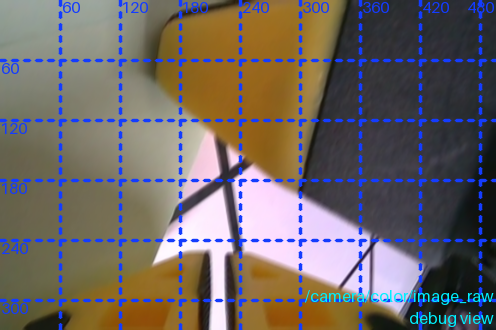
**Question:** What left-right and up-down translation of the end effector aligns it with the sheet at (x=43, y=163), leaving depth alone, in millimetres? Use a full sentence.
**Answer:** The lateral and vertical move bringing the gripper in line with the sheet at (x=43, y=163) is 34mm left and 31mm up.

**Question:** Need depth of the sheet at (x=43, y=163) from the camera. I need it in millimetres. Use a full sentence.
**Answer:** The image puts the sheet at (x=43, y=163) at a depth of 77mm.

